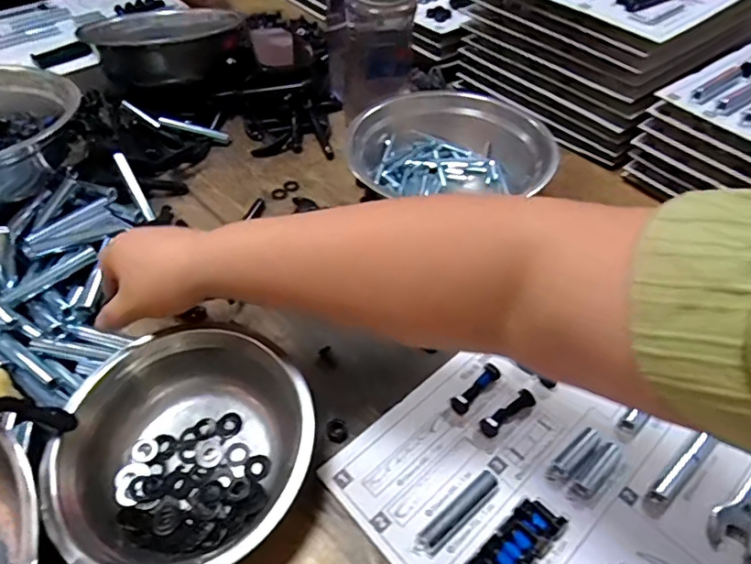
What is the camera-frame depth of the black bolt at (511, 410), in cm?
44.3
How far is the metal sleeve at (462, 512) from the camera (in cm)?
39.2
